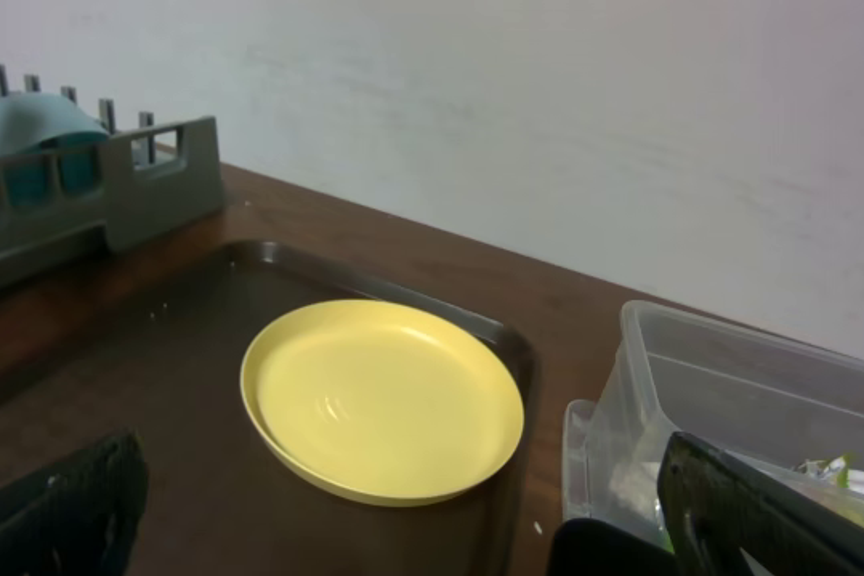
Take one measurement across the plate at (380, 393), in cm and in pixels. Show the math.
Real span ≈ 18.0 cm
Opposite edges: (243, 369), (518, 438)
Apparent span = √((518 - 243)² + (438 - 369)²) = 284 px
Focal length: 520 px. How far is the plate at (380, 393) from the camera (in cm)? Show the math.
Depth = focal length · real span / apparent span = 520 · 18.0 / 284 = 33.0 cm
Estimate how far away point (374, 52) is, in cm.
57.3
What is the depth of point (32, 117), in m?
0.37
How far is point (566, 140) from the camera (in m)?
0.55
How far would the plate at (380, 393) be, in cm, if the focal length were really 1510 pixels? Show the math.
Depth = focal length · real span / apparent span = 1510 · 18.0 / 284 = 95.7 cm
